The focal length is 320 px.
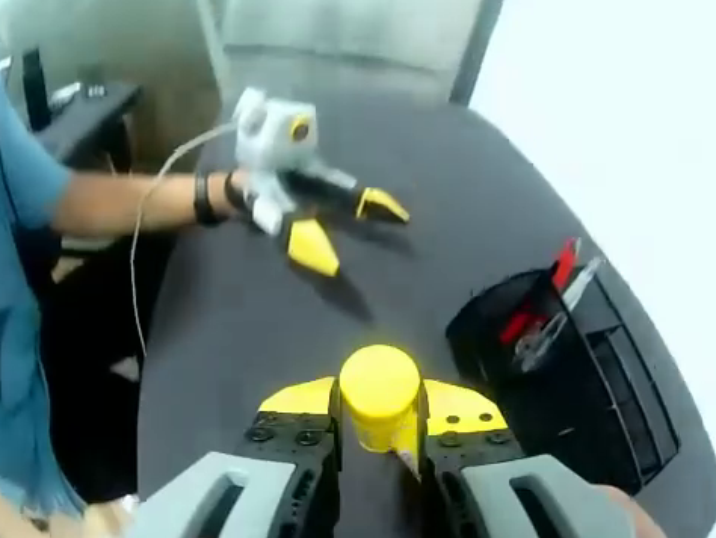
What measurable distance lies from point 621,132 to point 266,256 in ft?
2.08

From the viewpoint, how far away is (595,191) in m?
0.49

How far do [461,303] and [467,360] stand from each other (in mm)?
73

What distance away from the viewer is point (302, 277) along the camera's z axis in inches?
13.26

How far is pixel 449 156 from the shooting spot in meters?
0.59

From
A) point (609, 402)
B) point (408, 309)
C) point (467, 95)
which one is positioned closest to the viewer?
point (609, 402)

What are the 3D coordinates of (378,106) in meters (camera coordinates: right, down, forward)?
(0.045, -0.396, 0.713)

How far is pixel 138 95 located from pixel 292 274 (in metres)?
0.85

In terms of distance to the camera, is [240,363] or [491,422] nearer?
[491,422]

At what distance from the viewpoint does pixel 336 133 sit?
569mm

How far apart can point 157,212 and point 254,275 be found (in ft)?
0.48

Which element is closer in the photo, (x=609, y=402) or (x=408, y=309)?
(x=609, y=402)

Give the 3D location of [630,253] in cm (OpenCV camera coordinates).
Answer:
(49.0, -1.4, 42.6)

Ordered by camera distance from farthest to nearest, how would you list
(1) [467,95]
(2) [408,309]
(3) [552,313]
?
(1) [467,95] > (2) [408,309] > (3) [552,313]

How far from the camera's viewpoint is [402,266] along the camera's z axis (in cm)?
37.1

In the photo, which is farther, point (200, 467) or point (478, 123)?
point (478, 123)

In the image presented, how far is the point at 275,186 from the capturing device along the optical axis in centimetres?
29.4

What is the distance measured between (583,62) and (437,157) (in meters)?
0.41

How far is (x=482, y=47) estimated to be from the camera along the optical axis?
753mm

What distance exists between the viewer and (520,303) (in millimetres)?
272

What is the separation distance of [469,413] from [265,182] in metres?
0.27

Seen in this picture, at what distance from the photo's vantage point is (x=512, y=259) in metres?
0.42

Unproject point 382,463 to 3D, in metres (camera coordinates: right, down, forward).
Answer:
(0.016, 0.156, 0.223)
